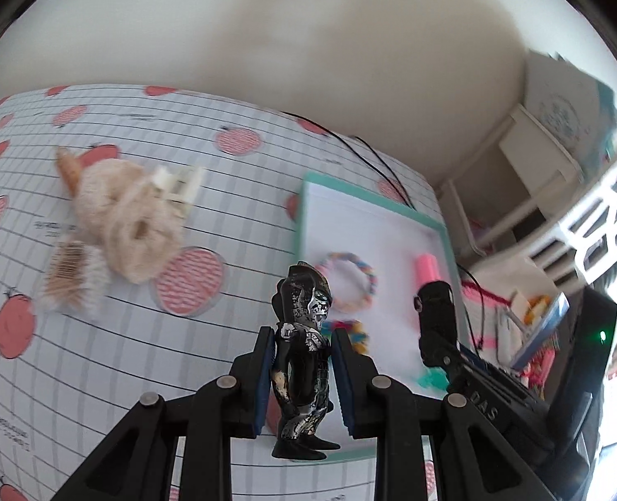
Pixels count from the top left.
In terms of distance from the camera, does the spot at (377, 394) exceed the spot at (284, 251)?
Options: No | Yes

No

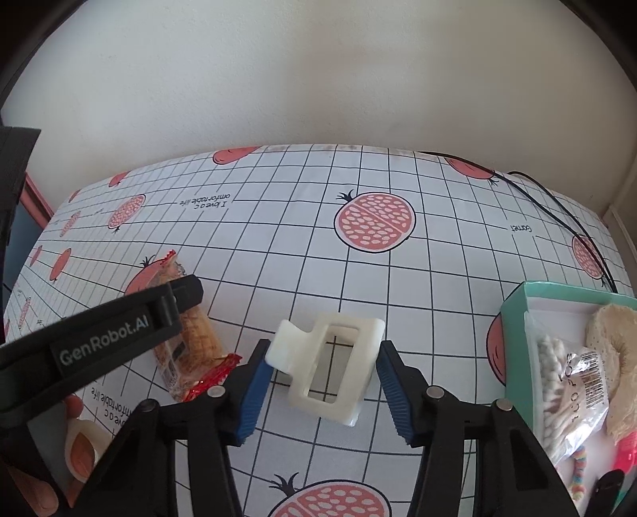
In terms of distance from the camera, does the spot at (194, 409) exceed the spot at (240, 298)?
Options: Yes | No

No

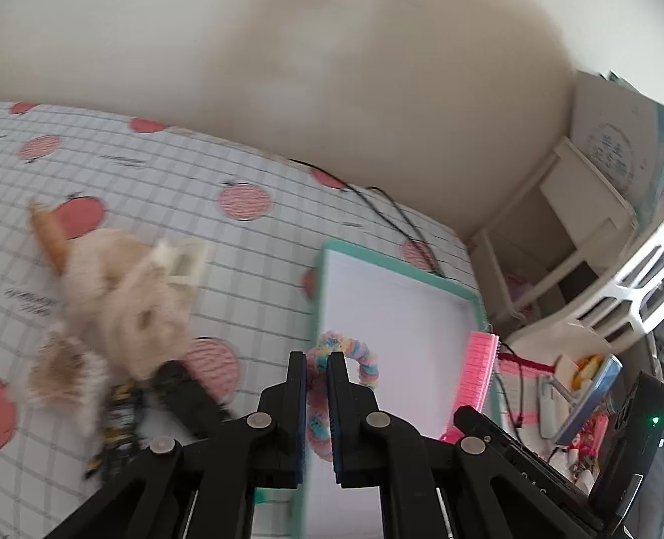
In terms of distance from the camera, does the spot at (102, 130) exceed the spot at (100, 329)?
Options: Yes | No

Yes

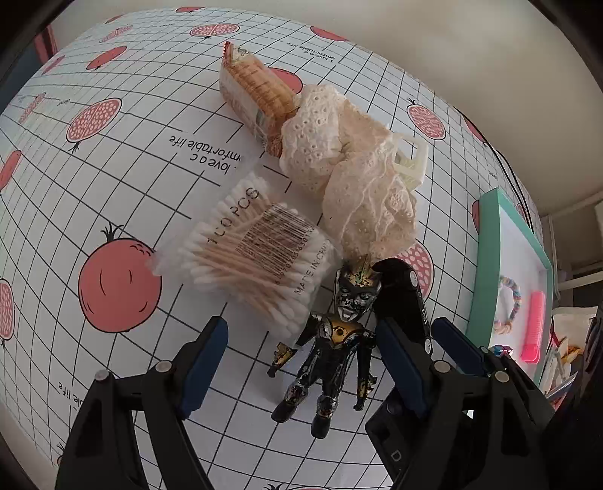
In terms of distance from the camera, does the spot at (460, 185) exceed the spot at (326, 104)?
Options: Yes | No

Yes

